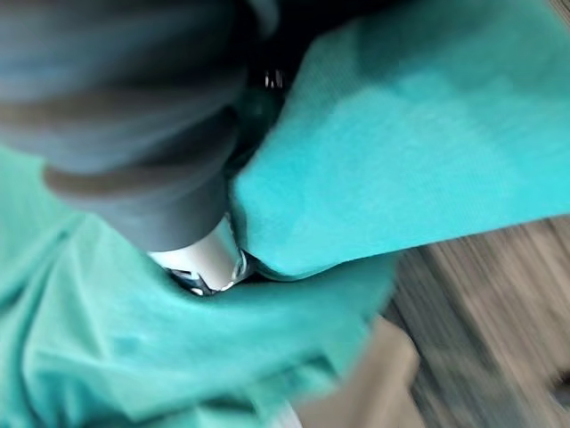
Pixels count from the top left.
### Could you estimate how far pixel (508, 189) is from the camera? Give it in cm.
around 7.4 cm

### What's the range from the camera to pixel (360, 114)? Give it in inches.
around 2.8 in

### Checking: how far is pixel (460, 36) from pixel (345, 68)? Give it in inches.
around 0.9 in

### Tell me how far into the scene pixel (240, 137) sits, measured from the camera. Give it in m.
around 0.085 m

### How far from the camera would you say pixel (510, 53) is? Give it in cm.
around 5.5 cm

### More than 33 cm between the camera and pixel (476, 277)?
yes

